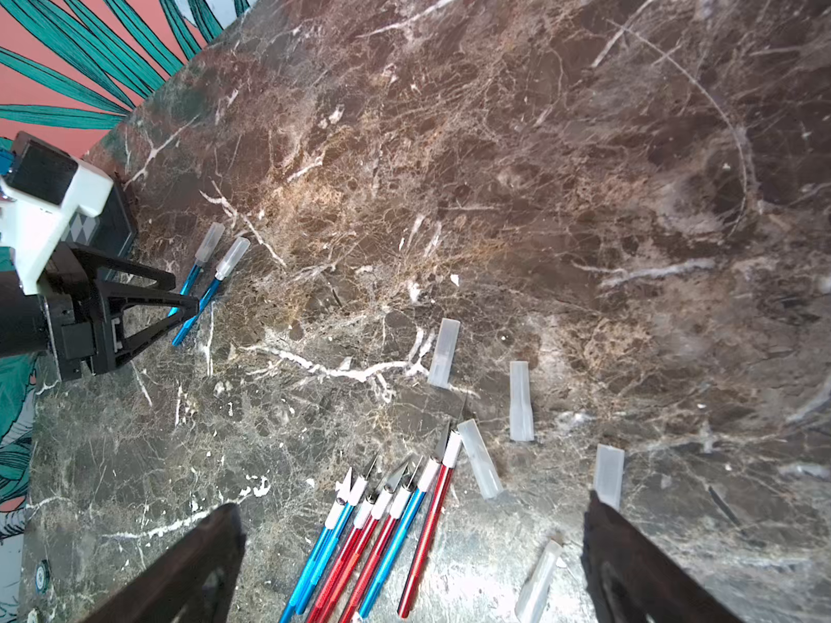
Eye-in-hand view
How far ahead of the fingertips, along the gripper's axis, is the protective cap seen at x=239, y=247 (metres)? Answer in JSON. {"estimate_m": 0.259}
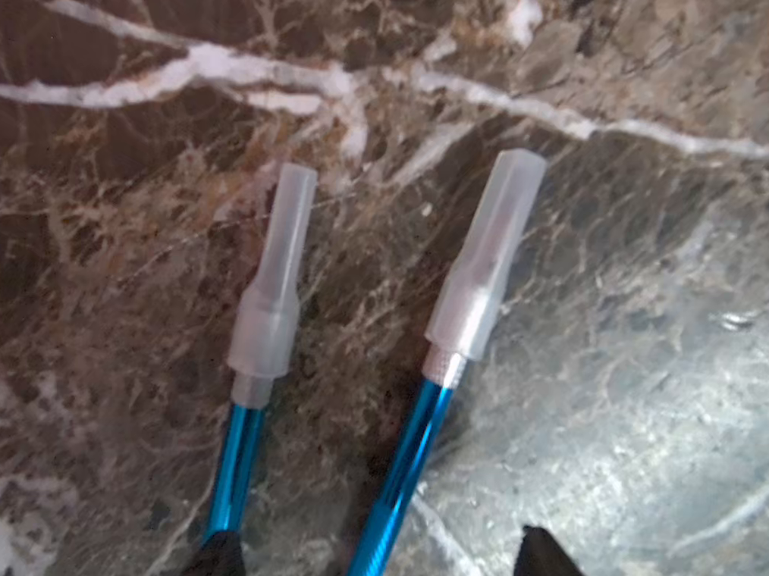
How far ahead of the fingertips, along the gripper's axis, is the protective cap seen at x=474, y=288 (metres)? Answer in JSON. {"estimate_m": 0.032}
